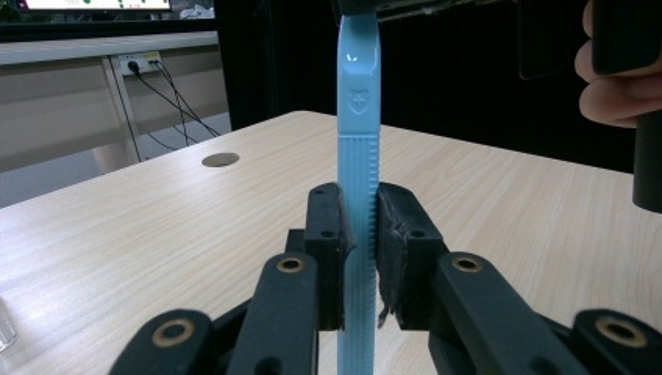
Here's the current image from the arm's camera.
### Which one is closer to the lens, the blue toothbrush at pixel (359, 180) or point (308, 80), in this image?
the blue toothbrush at pixel (359, 180)

### Give me the range from the camera to point (408, 288). A rough figure will do.
7 centimeters

### Of point (64, 58) and point (648, 178), which is a longer way from the camera?
point (64, 58)

### How far back from the lens is point (375, 38)? A rough figure will do.
8 centimeters

### Compute the norm of the vector from point (375, 38) to the blue toothbrush at pixel (359, 180). A rough figure will do.
4 centimeters

### Distance of point (188, 174) from camera < 60 centimeters? Answer yes or no.
yes

